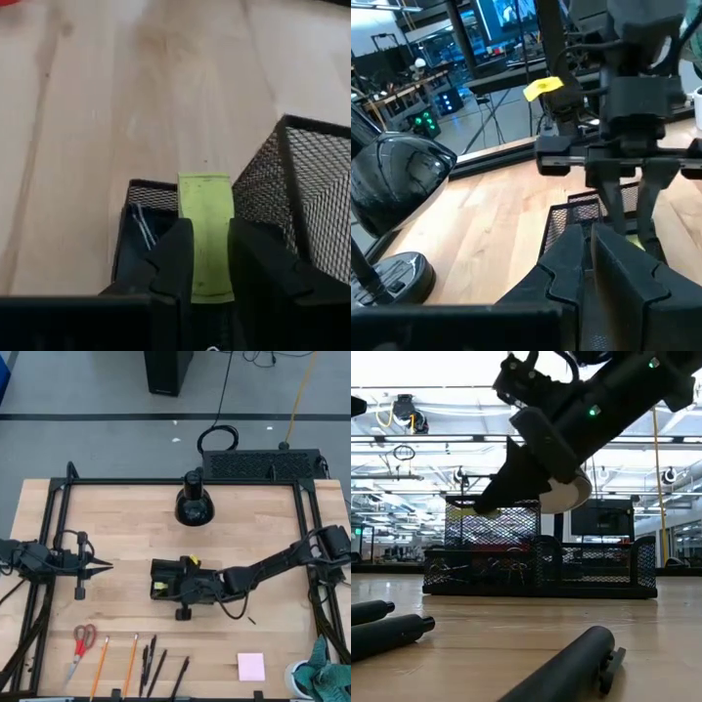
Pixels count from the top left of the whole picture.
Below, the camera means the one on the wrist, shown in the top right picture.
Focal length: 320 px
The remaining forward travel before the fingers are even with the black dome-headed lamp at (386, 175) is 21.2 cm.
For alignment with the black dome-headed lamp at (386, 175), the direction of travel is left.
